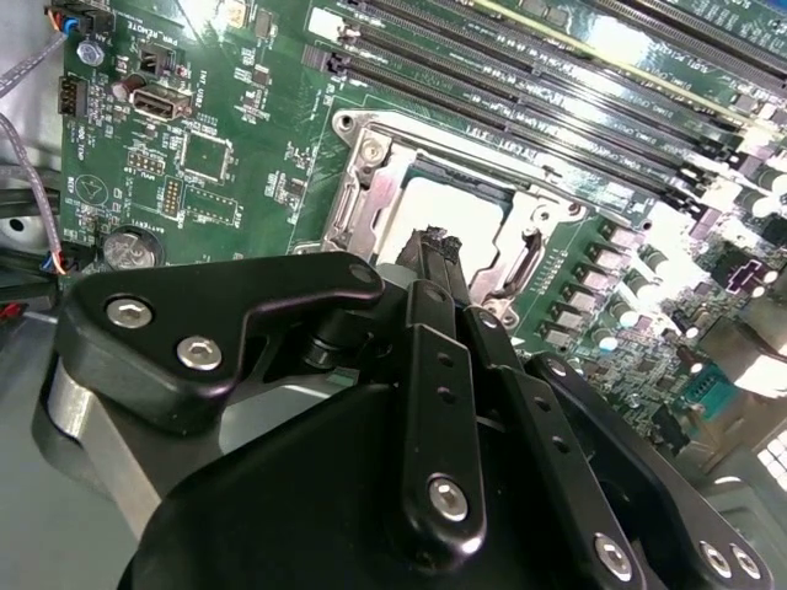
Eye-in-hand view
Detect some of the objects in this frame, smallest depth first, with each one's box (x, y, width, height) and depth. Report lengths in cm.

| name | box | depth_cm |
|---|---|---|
| black ram slot | [358, 27, 324, 148] | 15.6 |
| silver capacitor | [111, 74, 37, 28] | 15.7 |
| black usb port | [130, 86, 61, 34] | 15.8 |
| black ram slot | [622, 0, 165, 79] | 16.0 |
| black ram slot | [344, 58, 320, 140] | 16.3 |
| black usb port | [58, 76, 31, 41] | 16.5 |
| silver capacitor | [756, 167, 31, 28] | 17.8 |
| green motherboard | [50, 0, 737, 442] | 18.1 |
| silver capacitor | [740, 191, 41, 28] | 18.3 |
| silver capacitor | [609, 300, 32, 29] | 20.8 |
| silver capacitor | [591, 327, 28, 26] | 21.5 |
| silver capacitor | [676, 345, 29, 30] | 21.9 |

